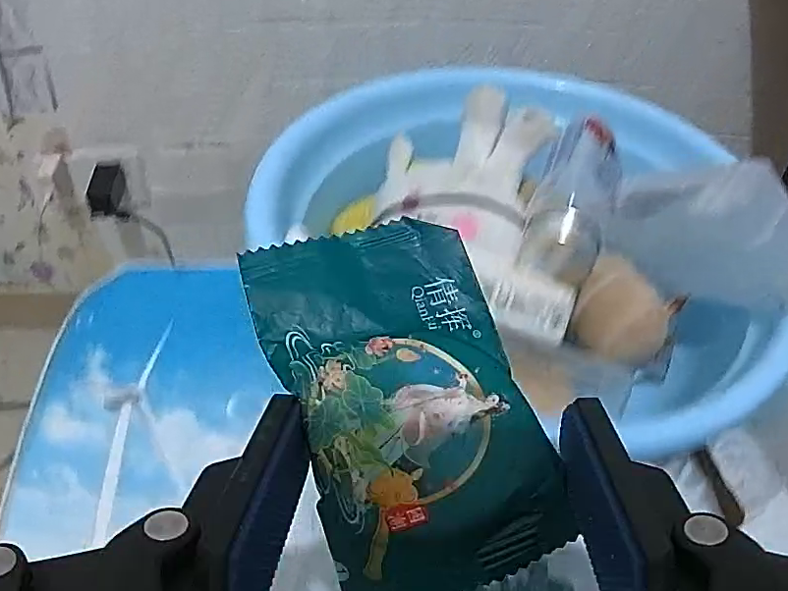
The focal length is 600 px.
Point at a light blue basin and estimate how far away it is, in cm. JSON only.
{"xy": [397, 103], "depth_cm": 33.4}
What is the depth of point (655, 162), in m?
0.334
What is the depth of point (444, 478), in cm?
11.0
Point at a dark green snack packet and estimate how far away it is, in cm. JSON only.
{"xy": [435, 466], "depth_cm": 11.0}
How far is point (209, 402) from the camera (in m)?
0.280
